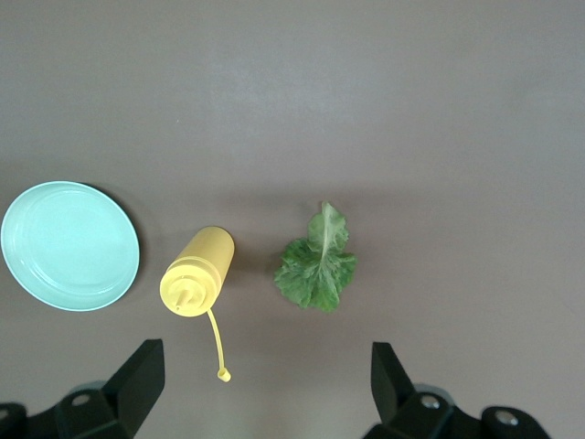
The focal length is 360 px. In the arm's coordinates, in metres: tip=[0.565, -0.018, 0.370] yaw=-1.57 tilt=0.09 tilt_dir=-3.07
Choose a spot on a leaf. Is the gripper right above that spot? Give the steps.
Leaf: at (313, 274)
Spot straight below the gripper: (283, 210)
Offset right in the image ≈ 0.045 m
Offset up in the image ≈ -0.096 m
Image right, in the arm's axes = (cos(yaw), sin(yaw)) = (cos(-1.57), sin(-1.57)) = (0.001, -1.000)
Image up, in the arm's axes = (-sin(yaw), cos(yaw)) = (1.000, 0.001)
Move = offset right * image right + offset up * image up = 0.045 * (0.001, -1.000) + (-0.096) * (1.000, 0.001) = (-0.096, -0.045) m
Goal = tip + move = (0.565, -0.018) + (-0.096, -0.045) = (0.469, -0.063) m
Length of the move = sqrt((-0.096)^2 + (-0.045)^2) = 0.106 m
Lined up (within 0.02 m)? 0.106 >= 0.02, so no
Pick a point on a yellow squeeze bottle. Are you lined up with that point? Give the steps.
Yellow squeeze bottle: at (192, 283)
Spot straight below the gripper: (283, 210)
Offset right in the image ≈ -0.094 m
Offset up in the image ≈ -0.047 m
Image right, in the arm's axes = (cos(yaw), sin(yaw)) = (cos(-1.57), sin(-1.57)) = (0.001, -1.000)
Image up, in the arm's axes = (-sin(yaw), cos(yaw)) = (1.000, 0.001)
Move = offset right * image right + offset up * image up = -0.094 * (0.001, -1.000) + (-0.047) * (1.000, 0.001) = (-0.047, 0.094) m
Goal = tip + move = (0.565, -0.018) + (-0.047, 0.094) = (0.518, 0.076) m
Length of the move = sqrt((-0.047)^2 + 0.094^2) = 0.105 m
Lined up (within 0.02 m)? 0.105 >= 0.02, so no
